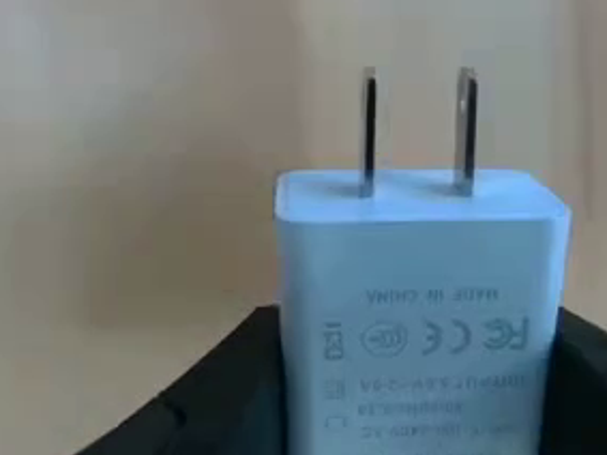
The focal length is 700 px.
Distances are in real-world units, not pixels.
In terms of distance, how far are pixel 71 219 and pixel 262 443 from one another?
0.235ft

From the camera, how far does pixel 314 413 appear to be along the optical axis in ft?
0.30

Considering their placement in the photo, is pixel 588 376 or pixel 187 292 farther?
pixel 187 292

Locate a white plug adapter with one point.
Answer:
(419,338)

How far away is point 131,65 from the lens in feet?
0.43

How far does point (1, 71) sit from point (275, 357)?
3.15 inches

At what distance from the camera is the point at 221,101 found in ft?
0.44

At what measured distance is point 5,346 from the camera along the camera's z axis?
141mm

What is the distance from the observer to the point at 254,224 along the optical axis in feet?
0.45

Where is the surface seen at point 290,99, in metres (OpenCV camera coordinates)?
(-0.002, -0.024, 0.133)

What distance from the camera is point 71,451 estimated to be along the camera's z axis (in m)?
0.15

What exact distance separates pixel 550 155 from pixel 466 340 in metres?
0.06

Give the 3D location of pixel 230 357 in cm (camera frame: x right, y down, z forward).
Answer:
(-0.9, 1.6, 8.6)

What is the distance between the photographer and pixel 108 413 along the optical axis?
0.14m

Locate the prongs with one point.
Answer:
(466, 134)

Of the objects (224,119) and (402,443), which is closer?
(402,443)

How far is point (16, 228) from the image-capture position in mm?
137

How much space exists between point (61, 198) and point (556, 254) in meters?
0.09

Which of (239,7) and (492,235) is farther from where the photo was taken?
(239,7)
